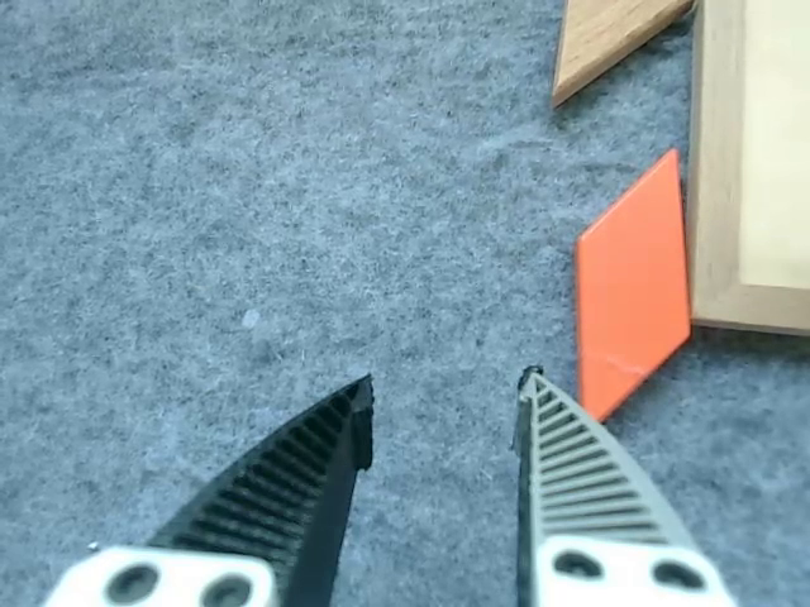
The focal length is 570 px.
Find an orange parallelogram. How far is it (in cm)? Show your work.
Pixel: (633, 285)
Endpoints: (575, 286), (687, 284)
Size in pixels = sqrt((687 - 575)^2 + (286 - 284)^2) = 112 px
Physical size ≈ 2.5 cm
Distance = focal length * physical size / size in pixels = 570 * 2.5 / 112 = 12.7 cm
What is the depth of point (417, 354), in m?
0.151
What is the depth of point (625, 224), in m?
0.140
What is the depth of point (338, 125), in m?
0.169
